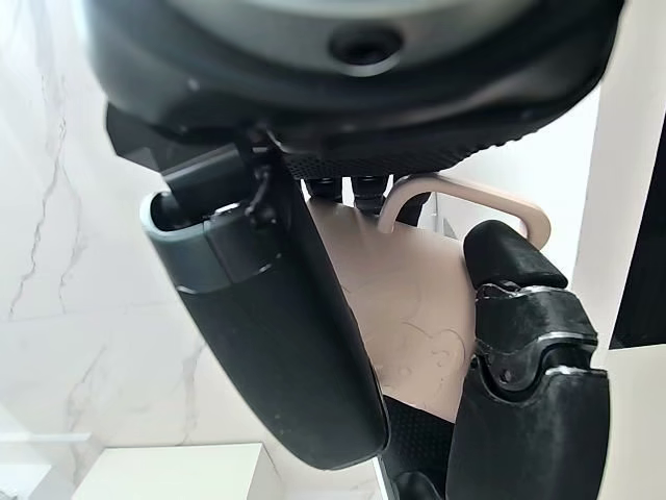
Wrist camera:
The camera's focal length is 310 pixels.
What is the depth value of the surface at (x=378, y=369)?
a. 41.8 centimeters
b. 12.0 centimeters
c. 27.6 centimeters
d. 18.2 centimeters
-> b
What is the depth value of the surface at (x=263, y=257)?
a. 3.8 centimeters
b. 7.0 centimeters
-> b
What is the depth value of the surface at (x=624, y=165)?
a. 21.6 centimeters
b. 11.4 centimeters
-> a
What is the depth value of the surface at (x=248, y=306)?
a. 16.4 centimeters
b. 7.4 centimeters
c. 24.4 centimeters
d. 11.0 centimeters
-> b
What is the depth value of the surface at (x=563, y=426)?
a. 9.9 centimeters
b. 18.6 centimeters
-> a
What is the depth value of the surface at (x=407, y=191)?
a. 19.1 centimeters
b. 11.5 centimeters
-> b
